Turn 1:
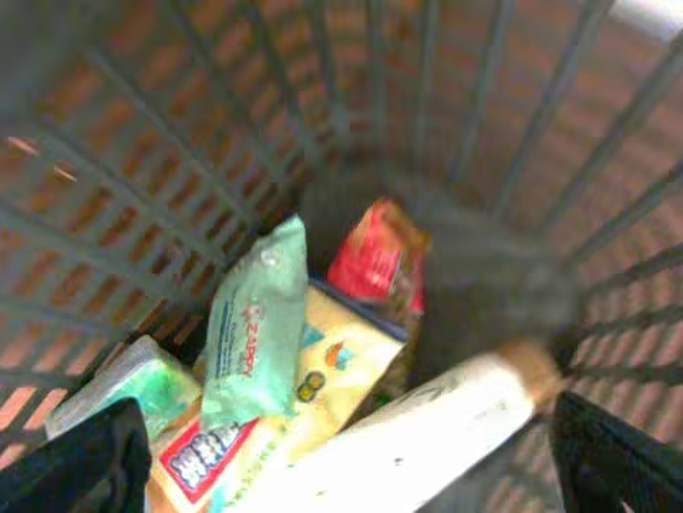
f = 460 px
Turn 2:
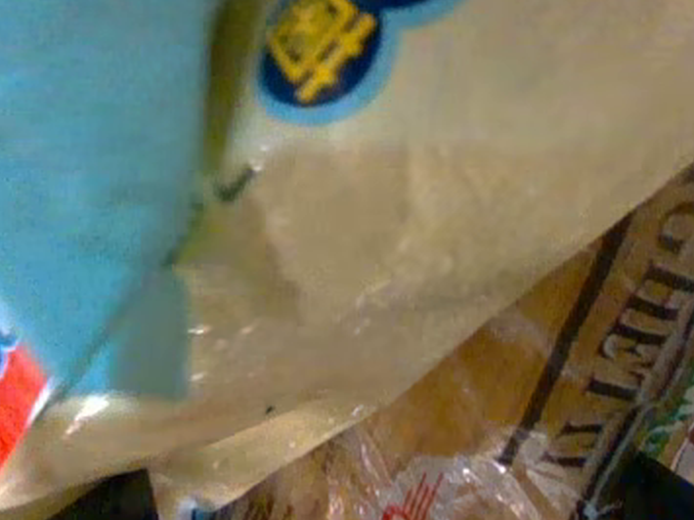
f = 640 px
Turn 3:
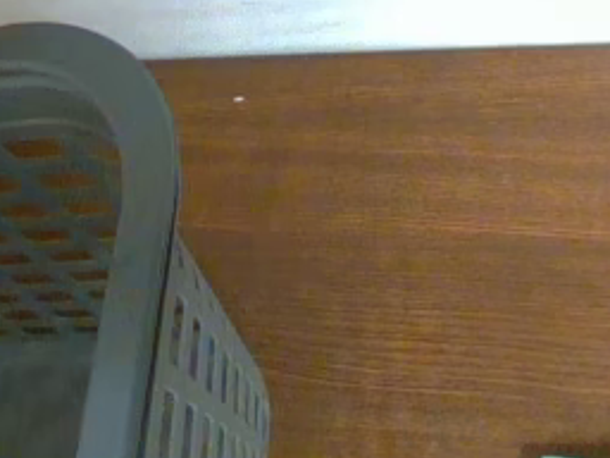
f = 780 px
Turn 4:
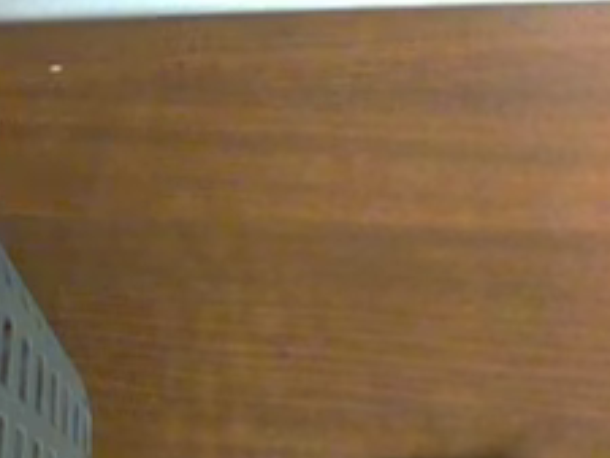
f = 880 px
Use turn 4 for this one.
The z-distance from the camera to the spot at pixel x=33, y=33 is 23 inches.
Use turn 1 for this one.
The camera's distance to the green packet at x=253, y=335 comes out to 11 inches.
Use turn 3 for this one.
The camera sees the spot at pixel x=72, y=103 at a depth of 11 inches.
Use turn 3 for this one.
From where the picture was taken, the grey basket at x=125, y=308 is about 8 inches away.
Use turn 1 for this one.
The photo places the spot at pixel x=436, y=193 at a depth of 14 inches.
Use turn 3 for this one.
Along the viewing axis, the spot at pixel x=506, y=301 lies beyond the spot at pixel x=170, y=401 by 8 inches.
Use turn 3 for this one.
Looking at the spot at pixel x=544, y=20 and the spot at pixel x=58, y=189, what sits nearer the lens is the spot at pixel x=58, y=189.
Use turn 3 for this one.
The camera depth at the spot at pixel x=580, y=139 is 20 inches.
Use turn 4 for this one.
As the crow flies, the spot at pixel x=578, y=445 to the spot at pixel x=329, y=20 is 12 inches.
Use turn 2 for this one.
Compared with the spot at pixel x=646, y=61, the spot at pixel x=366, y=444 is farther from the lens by 1 inch.
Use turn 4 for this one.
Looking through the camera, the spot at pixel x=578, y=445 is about 18 inches away.
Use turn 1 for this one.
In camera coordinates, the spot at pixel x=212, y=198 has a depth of 11 inches.
